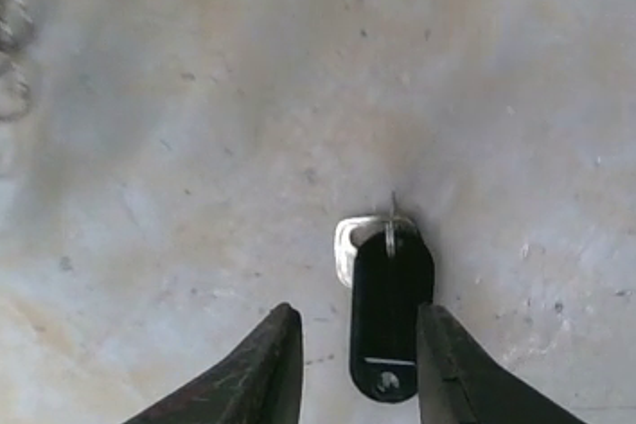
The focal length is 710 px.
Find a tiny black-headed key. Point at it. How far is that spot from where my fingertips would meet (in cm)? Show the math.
Where the fingertips would meet: at (363, 315), depth ≈ 14.9 cm
Tiny black-headed key: at (394, 259), depth ≈ 18.6 cm
Ahead = object depth - fingertip depth = 18.6 - 14.9 = 3.7 cm
Right of the fingertips ≈ 0.7 cm
Down from the fingertips ≈ -1.0 cm
Distance = sqrt(ahead^2 + right^2 + down^2) = sqrt(3.7^2 + 0.7^2 + (-1.0)^2) = 3.9 cm
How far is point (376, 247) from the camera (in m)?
0.188
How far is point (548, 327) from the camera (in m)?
0.192
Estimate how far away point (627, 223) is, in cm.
18.6
